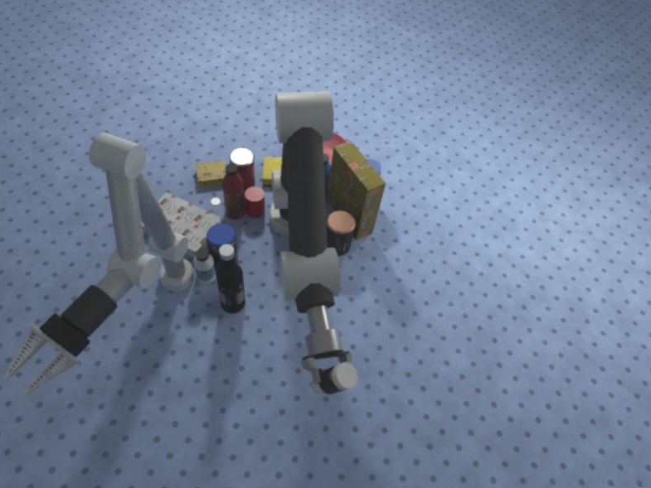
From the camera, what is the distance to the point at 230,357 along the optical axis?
3.897 ft

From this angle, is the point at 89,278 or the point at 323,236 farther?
the point at 89,278

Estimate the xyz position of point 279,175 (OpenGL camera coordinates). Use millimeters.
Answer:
(-115, 173, -1293)

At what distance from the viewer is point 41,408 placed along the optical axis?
42.74 inches

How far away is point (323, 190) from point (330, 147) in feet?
1.97

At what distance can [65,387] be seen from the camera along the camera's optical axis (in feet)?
3.66

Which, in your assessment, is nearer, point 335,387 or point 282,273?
point 335,387

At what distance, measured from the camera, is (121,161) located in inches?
32.96

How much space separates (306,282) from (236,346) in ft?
1.07

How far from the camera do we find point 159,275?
1261 millimetres

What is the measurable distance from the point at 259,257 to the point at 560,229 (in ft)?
2.86

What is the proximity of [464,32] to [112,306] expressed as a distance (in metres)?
1.77

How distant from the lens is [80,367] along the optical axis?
1144mm

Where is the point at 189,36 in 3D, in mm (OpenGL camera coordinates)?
(-499, 760, -1883)

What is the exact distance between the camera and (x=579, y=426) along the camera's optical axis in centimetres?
116.6

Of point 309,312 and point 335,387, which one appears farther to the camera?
point 309,312

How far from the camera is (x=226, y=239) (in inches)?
48.79
